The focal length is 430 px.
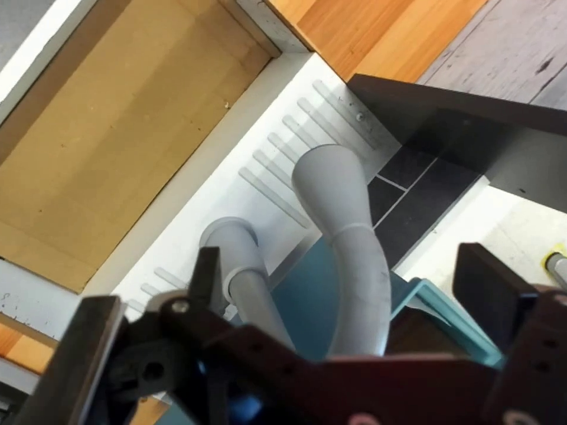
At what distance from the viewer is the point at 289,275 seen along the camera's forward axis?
33.7cm

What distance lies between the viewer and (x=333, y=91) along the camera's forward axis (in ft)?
1.162

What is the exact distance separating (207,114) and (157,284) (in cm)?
17.4

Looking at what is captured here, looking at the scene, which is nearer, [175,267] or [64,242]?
[175,267]

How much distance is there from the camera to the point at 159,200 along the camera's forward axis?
429 mm

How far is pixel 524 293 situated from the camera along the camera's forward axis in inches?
5.01

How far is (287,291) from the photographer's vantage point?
32.5 centimetres

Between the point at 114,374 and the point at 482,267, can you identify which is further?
the point at 482,267

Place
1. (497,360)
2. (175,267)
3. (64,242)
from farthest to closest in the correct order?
(64,242) > (175,267) > (497,360)

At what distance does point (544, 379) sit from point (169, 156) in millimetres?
395

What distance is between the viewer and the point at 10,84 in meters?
0.302

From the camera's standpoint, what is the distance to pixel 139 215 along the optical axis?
1.454ft

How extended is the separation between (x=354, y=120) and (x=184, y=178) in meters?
0.164

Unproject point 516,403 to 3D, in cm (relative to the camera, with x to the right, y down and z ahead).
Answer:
(3.9, 3.2, 7.4)

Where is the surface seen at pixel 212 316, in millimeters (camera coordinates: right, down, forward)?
(-18, 26, 109)

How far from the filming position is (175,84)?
16.07 inches

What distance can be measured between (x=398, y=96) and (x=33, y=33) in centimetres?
25.5

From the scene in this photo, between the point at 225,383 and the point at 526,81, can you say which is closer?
the point at 225,383

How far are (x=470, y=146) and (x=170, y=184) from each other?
0.282 meters

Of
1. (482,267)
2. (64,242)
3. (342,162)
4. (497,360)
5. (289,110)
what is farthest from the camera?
(64,242)

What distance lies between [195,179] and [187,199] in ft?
0.091

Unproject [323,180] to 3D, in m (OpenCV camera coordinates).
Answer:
(0.020, -0.016, 0.217)

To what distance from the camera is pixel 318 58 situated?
13.47 inches
